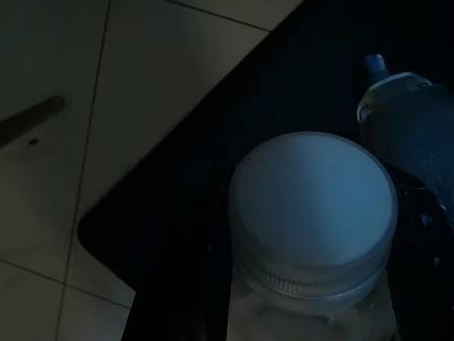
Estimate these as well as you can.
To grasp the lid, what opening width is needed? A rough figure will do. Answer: ~31 millimetres
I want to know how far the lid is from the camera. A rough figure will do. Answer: ~81 millimetres
